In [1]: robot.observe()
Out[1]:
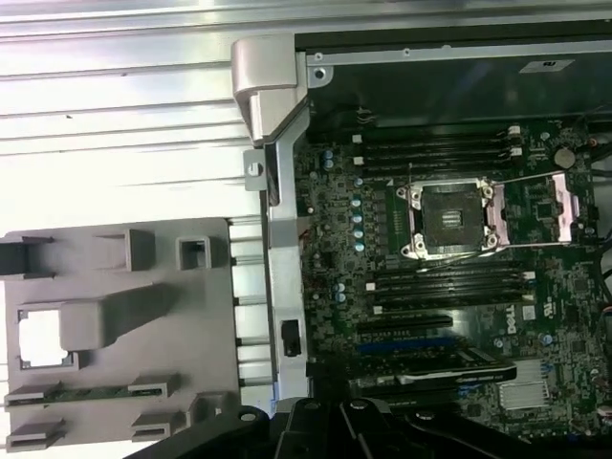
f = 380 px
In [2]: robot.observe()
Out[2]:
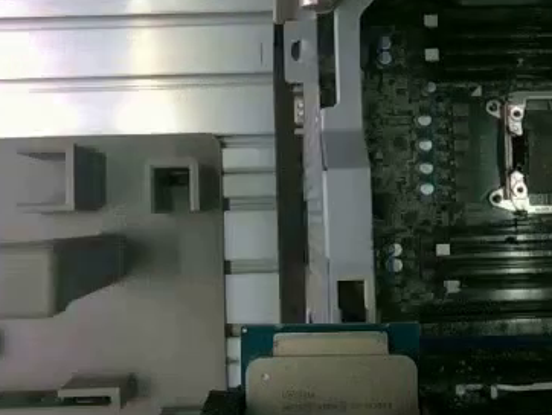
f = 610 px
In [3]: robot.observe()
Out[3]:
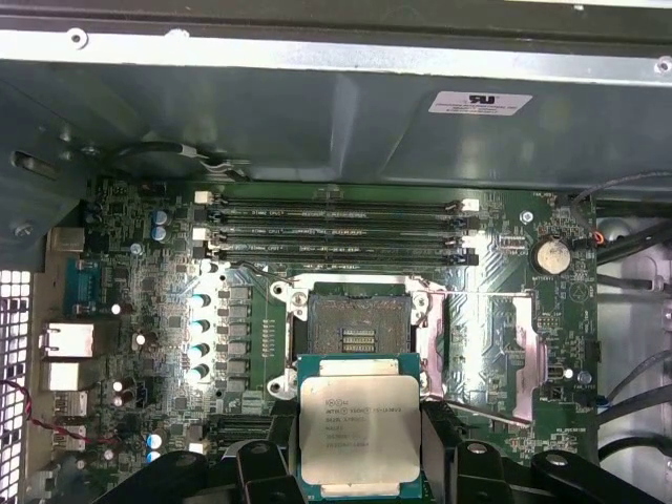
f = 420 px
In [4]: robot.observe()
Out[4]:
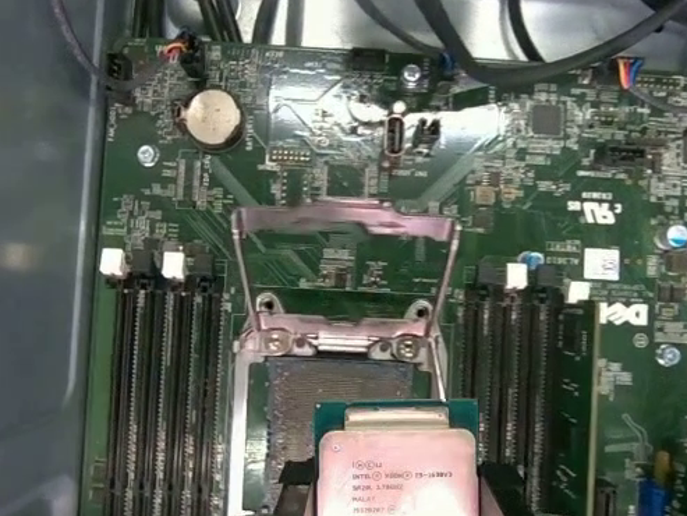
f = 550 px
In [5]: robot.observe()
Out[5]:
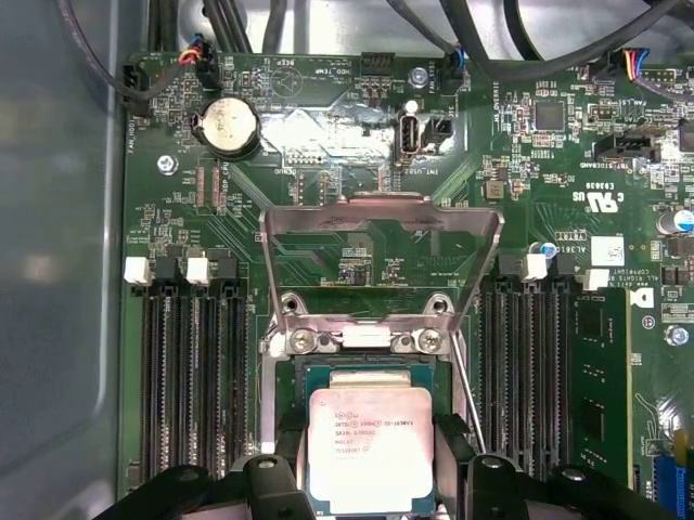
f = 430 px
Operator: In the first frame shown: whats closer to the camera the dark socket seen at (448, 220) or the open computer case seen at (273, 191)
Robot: open computer case
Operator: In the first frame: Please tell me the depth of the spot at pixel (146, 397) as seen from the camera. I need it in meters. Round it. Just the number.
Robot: 0.34
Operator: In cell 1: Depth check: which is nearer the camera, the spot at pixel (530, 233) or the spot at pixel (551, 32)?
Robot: spot at pixel (551, 32)
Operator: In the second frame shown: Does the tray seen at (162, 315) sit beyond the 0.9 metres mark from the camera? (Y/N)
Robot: N
